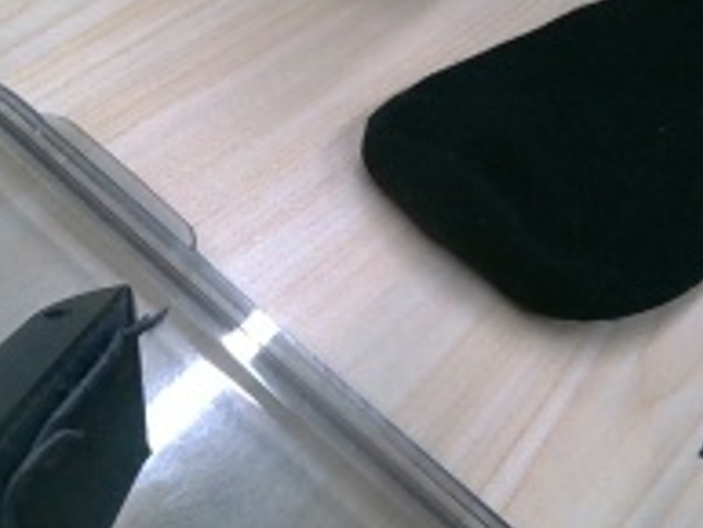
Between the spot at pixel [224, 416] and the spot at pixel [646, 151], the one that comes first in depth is the spot at pixel [224, 416].
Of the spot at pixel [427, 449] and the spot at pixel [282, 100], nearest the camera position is the spot at pixel [427, 449].
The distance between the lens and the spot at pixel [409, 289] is 165 millimetres.
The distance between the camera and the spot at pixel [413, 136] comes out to 181 millimetres.
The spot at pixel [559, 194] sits 183 millimetres from the camera.
